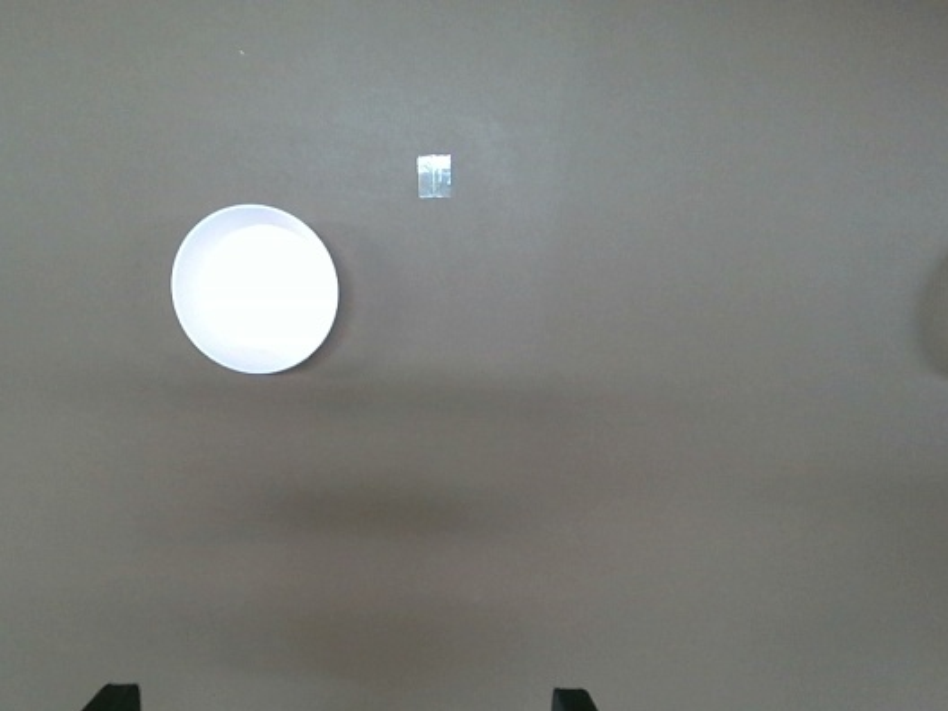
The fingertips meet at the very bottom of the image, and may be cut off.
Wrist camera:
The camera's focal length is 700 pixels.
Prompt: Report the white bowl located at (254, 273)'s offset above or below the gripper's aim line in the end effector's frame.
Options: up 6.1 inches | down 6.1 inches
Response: up 6.1 inches

